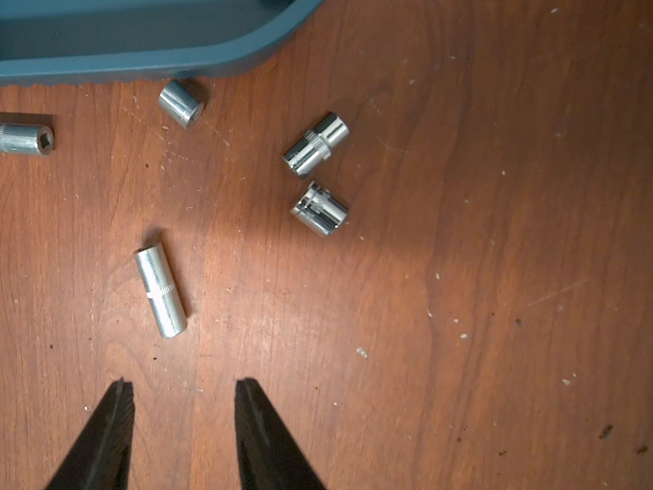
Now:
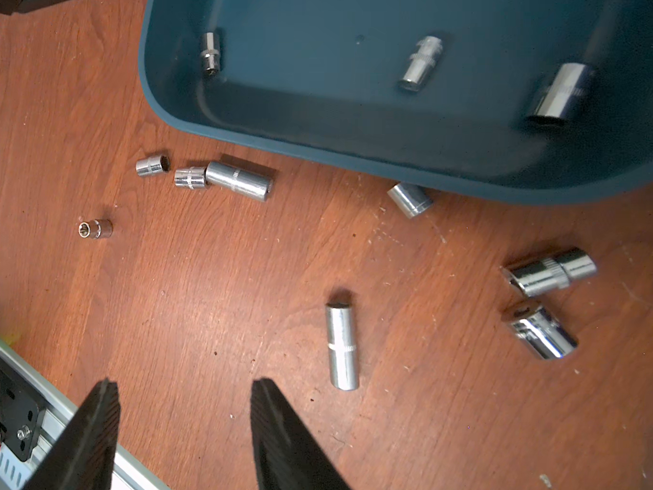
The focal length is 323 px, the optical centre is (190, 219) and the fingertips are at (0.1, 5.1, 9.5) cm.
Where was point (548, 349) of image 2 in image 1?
[327, 222]
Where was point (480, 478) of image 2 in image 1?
[312, 373]
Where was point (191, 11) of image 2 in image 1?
out of view
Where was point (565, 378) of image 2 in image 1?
[355, 248]
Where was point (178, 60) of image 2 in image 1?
out of view
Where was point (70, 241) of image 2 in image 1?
out of view
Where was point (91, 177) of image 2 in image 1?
out of view
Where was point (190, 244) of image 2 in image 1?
out of view
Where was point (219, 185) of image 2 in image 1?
out of view
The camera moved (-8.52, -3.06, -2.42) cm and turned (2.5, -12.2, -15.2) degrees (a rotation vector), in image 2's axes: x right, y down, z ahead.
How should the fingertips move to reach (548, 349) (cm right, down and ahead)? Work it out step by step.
In image 1: (327, 222)
Lens distortion: small
Corrected for the turn = (327, 222) rotated by (-2.5, 12.2, 15.2) degrees = (409, 288)
Disparity in x = 409 − 548 = -139 px
Pixels from centre = 409 − 190 = 219 px
Depth = (focal length × move right − pixels from centre × move ahead) ÷ disparity = (323 × (-8.52) − 219 × (-2.42)) ÷ (-139) = (-2751.96 − (-529.98)) ÷ (-139) = -2221.98 ÷ (-139) = 16.0 cm
Right of the camera ≈ 17.9 cm
Down from the camera ≈ 6.1 cm
From the fingertips = (right, down, depth) − fingertips = (17.9, 6.1, 16.0) − (0.1, 5.1, 9.5) = (17.8, 1.0, 6.5) cm
Between the fingers? no
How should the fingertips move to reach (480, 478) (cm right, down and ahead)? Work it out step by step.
In image 1: (312, 373)
Lens distortion: small
Corrected for the turn = (312, 373) rotated by (-2.5, 12.2, 15.2) degrees = (347, 447)
Disparity in x = 347 − 480 = -133 px
Pixels from centre = 347 − 190 = 157 px
Depth = (focal length × move right − pixels from centre × move ahead) ÷ disparity = (323 × (-8.52) − 157 × (-2.42)) ÷ (-133) = (-2751.96 − (-379.94)) ÷ (-133) = -2372.02 ÷ (-133) = 17.8 cm
Right of the camera ≈ 16.0 cm
Down from the camera ≈ 13.4 cm
From the fingertips = (right, down, depth) − fingertips = (16.0, 13.4, 17.8) − (0.1, 5.1, 9.5) = (15.9, 8.3, 8.3) cm
Between the fingers? no
